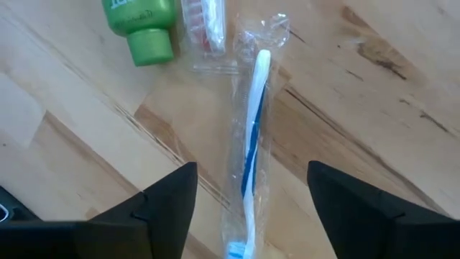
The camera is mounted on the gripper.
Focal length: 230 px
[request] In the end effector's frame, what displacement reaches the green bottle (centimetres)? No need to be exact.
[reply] left by 6, then up by 7, then forward by 3
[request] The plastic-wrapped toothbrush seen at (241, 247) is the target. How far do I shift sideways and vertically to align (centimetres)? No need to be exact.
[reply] left by 1, then down by 7
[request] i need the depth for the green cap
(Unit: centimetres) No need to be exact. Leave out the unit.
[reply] 12
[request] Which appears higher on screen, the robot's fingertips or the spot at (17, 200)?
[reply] the robot's fingertips
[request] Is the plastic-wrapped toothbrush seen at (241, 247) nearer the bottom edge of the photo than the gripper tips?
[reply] yes
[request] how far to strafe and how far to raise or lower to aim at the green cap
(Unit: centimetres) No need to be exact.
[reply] left by 6, then up by 6
